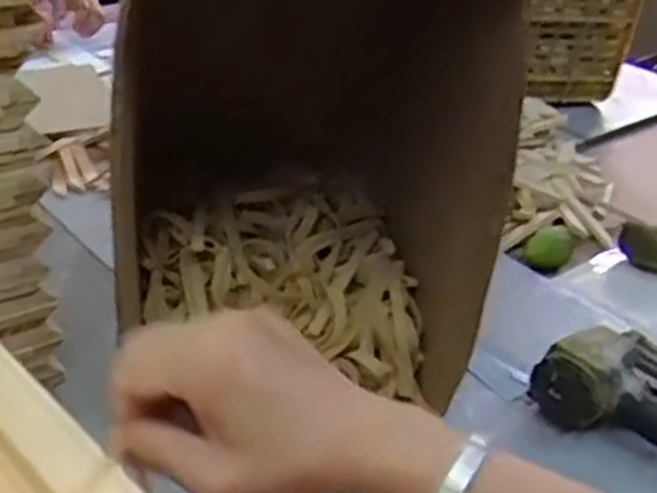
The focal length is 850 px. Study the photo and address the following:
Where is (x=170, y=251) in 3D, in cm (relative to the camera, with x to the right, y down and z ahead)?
(-13.6, 0.4, 72.6)

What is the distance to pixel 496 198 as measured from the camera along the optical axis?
0.62m

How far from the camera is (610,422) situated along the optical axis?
73.9 cm

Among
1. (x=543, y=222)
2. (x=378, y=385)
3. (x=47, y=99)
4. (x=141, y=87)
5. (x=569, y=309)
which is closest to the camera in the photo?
(x=141, y=87)

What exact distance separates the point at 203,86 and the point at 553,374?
37.7 centimetres

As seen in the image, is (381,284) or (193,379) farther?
(381,284)

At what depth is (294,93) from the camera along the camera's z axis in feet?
2.21

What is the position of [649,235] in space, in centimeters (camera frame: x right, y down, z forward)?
(36.8, -1.2, 100.8)

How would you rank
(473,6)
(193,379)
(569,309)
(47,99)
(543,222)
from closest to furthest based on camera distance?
(193,379)
(473,6)
(569,309)
(543,222)
(47,99)

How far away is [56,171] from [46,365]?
15.59 inches

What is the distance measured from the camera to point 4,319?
0.64 m

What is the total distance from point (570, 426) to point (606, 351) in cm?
7.3

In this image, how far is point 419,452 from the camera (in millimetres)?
365

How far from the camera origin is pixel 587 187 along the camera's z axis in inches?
44.73

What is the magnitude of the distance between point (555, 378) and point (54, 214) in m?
0.59

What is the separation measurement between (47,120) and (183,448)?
1037 mm

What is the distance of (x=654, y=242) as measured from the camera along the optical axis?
100.1 centimetres

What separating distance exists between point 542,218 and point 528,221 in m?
0.03

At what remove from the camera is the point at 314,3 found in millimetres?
583

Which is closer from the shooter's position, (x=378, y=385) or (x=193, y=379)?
(x=193, y=379)

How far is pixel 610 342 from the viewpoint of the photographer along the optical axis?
776 mm

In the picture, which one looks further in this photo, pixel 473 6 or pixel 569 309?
pixel 569 309

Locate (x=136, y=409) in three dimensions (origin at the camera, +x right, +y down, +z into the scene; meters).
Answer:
(-0.084, 0.071, 0.367)
